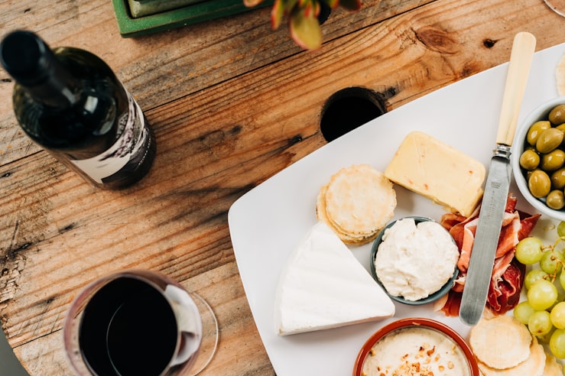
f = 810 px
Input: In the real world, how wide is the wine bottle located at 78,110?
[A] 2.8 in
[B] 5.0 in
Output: [A] 2.8 in
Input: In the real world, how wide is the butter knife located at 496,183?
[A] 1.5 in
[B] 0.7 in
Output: [B] 0.7 in
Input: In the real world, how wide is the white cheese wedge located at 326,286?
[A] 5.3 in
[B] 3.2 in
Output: [B] 3.2 in
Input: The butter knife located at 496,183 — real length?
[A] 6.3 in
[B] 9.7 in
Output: [B] 9.7 in
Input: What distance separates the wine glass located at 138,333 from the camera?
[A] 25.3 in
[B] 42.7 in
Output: [A] 25.3 in
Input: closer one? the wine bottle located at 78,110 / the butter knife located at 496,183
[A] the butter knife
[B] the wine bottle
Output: [B] the wine bottle
